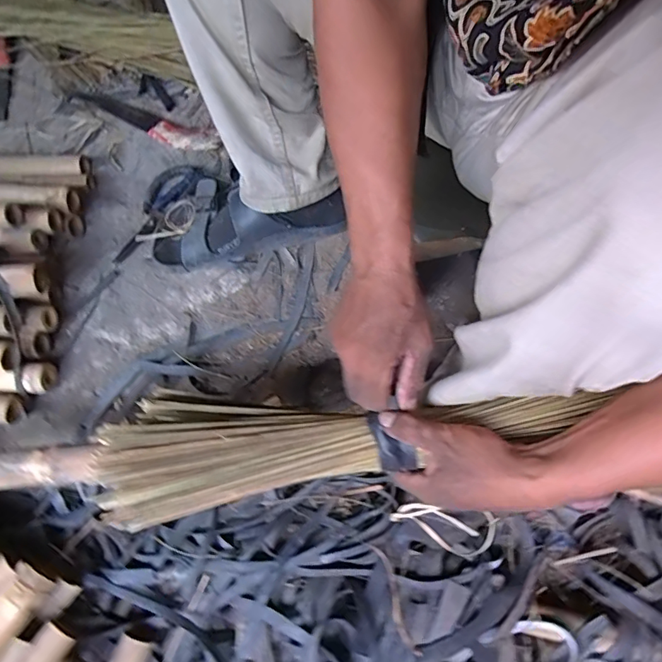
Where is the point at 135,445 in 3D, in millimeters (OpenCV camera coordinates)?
(-171, 101, 401)

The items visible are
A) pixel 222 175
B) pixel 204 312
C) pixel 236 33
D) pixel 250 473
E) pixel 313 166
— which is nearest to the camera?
pixel 250 473

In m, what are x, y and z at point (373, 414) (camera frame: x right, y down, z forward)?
(0.039, 0.077, 0.421)

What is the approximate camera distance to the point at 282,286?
66.6cm

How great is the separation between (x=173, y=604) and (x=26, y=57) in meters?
1.002

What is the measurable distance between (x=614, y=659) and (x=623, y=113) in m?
0.569

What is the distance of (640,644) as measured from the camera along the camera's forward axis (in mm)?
480

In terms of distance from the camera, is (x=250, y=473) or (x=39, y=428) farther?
(x=39, y=428)

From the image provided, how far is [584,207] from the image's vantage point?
19.1 centimetres

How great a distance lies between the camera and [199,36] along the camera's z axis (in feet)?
1.592

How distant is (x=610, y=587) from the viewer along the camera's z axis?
0.517 meters

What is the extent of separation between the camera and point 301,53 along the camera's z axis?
1.713 feet

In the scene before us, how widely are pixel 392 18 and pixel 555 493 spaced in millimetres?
366

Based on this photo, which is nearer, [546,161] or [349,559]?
[546,161]

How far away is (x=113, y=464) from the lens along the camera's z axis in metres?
0.398

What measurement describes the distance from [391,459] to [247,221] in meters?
0.377

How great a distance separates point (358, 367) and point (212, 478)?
0.547 ft

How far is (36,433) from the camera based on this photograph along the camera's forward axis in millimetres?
591

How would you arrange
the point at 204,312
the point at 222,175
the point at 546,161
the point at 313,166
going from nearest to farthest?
the point at 546,161, the point at 313,166, the point at 204,312, the point at 222,175

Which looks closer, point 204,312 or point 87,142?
point 204,312

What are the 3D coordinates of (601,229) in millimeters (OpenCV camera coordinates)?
(107, -40, 184)

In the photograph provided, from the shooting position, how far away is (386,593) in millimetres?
495

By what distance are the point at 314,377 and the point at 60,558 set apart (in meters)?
0.381
